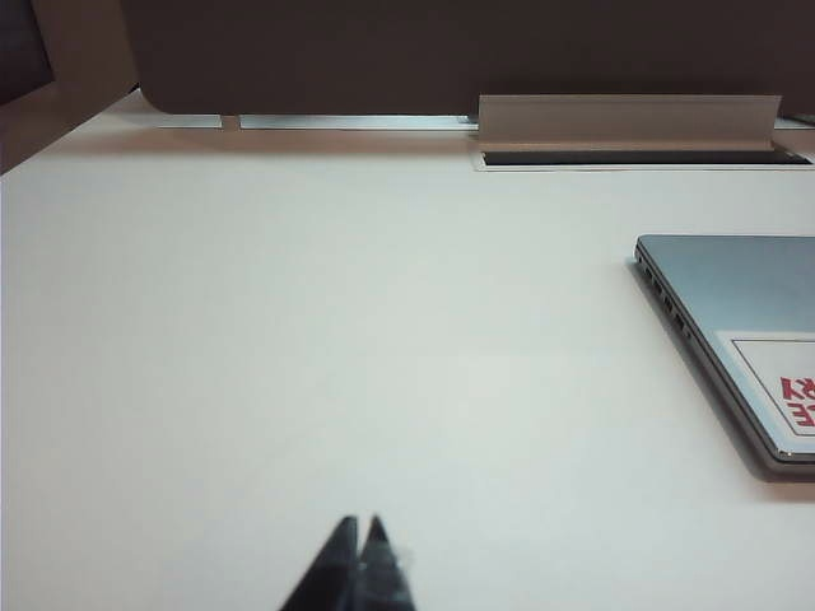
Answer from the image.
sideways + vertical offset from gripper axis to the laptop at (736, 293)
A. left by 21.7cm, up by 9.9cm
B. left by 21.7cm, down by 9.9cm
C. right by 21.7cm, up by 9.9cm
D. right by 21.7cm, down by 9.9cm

D.

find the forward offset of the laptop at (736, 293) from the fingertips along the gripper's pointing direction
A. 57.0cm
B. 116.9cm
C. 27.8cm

C.

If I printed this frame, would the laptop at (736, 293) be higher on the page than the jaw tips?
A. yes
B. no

A.

